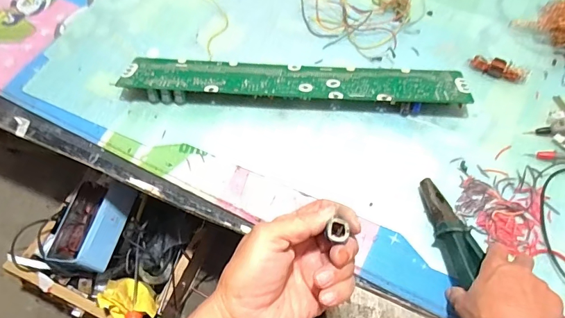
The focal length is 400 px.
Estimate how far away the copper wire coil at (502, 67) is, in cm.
60.2
